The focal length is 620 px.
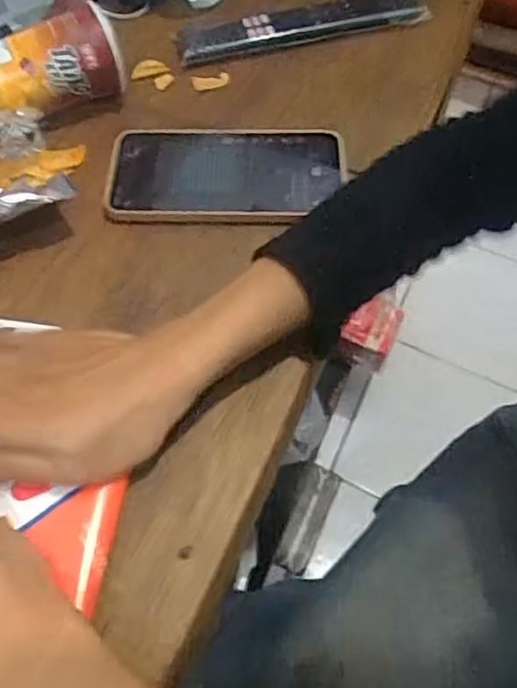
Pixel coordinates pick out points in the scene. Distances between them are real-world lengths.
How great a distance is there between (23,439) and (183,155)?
22.5 centimetres

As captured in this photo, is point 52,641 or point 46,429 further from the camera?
point 46,429

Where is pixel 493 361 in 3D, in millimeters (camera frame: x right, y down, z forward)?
(445, 26, 1239)

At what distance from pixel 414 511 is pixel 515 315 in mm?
827

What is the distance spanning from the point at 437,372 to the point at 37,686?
1.082m

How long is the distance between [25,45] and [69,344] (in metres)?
0.227

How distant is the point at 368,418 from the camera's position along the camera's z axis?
46.80 inches

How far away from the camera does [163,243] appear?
40.5cm

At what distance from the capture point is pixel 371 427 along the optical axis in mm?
1186

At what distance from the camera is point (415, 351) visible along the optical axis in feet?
4.124

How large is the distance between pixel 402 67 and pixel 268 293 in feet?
0.912

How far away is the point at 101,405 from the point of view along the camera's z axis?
0.307 m

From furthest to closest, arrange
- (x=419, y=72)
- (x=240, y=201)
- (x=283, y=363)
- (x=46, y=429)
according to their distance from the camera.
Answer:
(x=419, y=72) > (x=240, y=201) > (x=283, y=363) > (x=46, y=429)

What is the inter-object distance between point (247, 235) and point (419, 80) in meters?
0.208

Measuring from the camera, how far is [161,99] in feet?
1.545

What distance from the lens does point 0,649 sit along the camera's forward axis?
0.257 m

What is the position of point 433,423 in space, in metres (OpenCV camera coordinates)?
(0.322, 0.138, 1.216)

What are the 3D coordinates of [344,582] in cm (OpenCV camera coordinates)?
(5.4, 15.1, 44.0)

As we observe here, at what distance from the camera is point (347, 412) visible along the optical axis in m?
1.165

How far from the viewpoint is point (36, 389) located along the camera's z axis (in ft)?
1.010

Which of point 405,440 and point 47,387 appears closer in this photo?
point 47,387

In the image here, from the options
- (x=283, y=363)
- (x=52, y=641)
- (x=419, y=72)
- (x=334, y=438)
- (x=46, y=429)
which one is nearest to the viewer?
(x=52, y=641)

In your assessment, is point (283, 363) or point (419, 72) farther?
point (419, 72)
